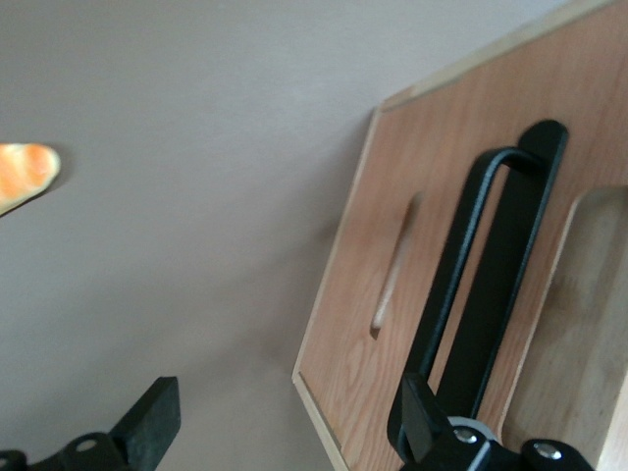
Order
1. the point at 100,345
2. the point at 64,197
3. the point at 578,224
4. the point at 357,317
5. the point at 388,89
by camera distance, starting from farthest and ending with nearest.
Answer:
1. the point at 388,89
2. the point at 100,345
3. the point at 64,197
4. the point at 357,317
5. the point at 578,224

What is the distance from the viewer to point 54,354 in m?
0.371

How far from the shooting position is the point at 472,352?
18.9 cm

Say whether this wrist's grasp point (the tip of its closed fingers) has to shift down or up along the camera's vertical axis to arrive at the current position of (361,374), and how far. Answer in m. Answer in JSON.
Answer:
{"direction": "down", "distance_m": 0.052}

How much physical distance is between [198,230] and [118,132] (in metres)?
0.119

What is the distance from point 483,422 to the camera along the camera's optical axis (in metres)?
0.180

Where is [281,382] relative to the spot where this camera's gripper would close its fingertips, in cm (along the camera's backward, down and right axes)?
(-27.5, 11.1, -2.9)

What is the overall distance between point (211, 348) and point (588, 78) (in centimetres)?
38.8

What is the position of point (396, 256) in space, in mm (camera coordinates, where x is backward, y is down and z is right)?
(-298, 12, 63)

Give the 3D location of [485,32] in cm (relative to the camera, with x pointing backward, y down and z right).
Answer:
(-45.3, -25.0, 20.2)

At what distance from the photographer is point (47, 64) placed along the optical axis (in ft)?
1.124

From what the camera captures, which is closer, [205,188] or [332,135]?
[205,188]

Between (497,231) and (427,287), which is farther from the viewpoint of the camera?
(427,287)

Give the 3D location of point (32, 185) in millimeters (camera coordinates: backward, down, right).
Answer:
(-335, -49, -252)

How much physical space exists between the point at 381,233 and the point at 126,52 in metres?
0.294

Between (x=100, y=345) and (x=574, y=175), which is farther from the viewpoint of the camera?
(x=100, y=345)

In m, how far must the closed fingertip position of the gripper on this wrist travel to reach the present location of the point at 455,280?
0.085

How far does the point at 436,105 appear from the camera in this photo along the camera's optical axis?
0.305 metres

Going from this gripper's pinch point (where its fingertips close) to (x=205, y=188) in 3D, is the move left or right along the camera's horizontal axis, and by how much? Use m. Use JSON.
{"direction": "left", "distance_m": 0.102}

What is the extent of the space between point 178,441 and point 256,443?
0.287ft

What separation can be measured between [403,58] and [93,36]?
1.039ft

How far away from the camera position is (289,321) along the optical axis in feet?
1.419

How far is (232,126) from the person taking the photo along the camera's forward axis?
391 millimetres

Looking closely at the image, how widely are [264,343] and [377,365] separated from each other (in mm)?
181

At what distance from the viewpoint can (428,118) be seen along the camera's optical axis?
311 millimetres

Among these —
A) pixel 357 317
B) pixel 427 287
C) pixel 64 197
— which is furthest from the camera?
pixel 64 197

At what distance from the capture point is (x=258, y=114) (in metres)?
0.397
